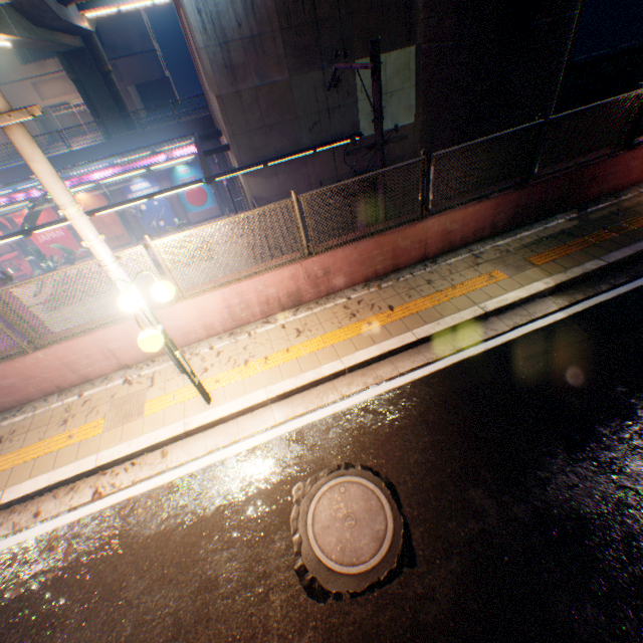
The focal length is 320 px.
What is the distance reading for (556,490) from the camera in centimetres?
380

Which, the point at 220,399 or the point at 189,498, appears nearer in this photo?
the point at 189,498

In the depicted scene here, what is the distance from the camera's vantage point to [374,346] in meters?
5.69

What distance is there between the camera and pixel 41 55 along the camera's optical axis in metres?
33.1

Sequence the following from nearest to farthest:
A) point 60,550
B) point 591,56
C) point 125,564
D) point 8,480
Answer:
point 125,564 → point 60,550 → point 8,480 → point 591,56

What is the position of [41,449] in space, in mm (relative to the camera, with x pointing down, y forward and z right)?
(2103, 5277, -4593)

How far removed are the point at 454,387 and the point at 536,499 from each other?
1.71m

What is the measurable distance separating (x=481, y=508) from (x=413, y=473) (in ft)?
2.73

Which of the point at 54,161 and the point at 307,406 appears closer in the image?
the point at 307,406

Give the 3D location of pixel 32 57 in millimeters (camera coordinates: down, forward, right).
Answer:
(-27045, 32969, -29620)

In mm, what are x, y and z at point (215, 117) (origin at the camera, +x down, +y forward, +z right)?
(-12043, 18938, -6243)

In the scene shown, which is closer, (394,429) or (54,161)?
(394,429)

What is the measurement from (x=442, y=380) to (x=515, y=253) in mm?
3726

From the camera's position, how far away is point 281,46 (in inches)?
509

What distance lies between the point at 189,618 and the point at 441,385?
4.34 metres

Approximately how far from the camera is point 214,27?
11953 mm

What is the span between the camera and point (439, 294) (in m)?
6.36

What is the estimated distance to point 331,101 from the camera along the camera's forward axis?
14648 millimetres

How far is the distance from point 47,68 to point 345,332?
47.5 metres

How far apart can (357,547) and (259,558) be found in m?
1.17

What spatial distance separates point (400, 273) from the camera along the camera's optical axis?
7.08 m

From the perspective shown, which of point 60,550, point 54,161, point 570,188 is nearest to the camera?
point 60,550

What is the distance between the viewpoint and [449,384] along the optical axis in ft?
16.7
